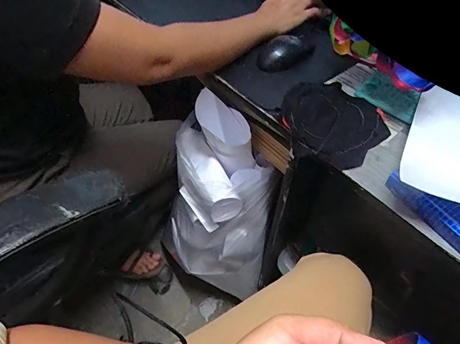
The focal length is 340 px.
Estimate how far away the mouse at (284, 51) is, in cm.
57.0
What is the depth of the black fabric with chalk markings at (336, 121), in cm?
47.6
